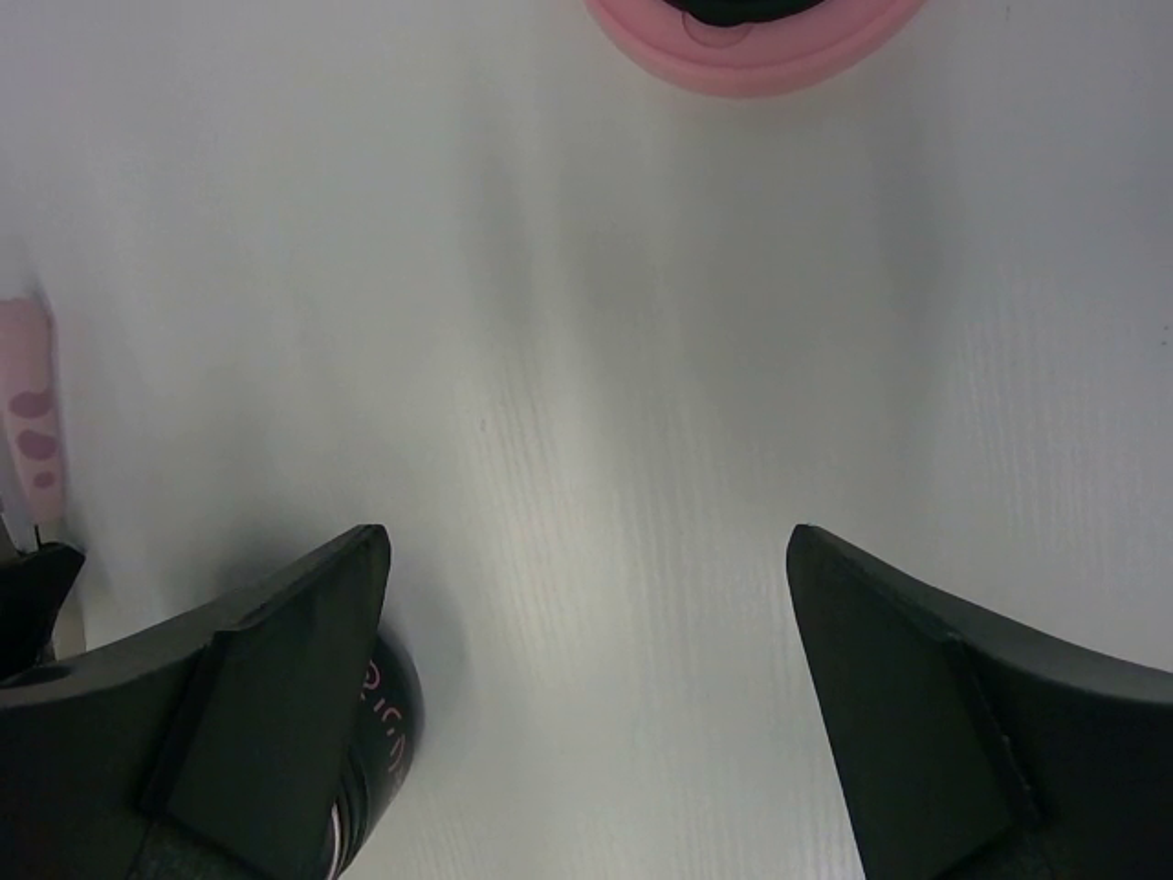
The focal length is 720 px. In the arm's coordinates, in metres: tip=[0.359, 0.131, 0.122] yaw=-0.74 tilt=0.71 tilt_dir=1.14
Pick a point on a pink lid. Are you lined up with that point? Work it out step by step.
Pink lid: pixel (756, 41)
Going straight down, the gripper lands at: (669, 440)
Gap right in the picture ≈ 0.027 m
Gap up in the picture ≈ 0.120 m
Picture right, in the arm's axes = (cos(yaw), sin(yaw)) = (cos(-0.74), sin(-0.74)) = (0.738, -0.674)
Picture up, in the arm's axes = (-sin(yaw), cos(yaw)) = (0.674, 0.738)
Move = gap right × picture right + gap up × picture up = 0.027 × (0.738, -0.674) + 0.120 × (0.674, 0.738) = (0.101, 0.070) m
New position = tip + move = (0.359, 0.131) + (0.101, 0.070) = (0.460, 0.201) m
Length of the move = √(0.101² + 0.070²) = 0.123 m
Lined up (within 0.02 m)? 0.123 ≥ 0.02, so no
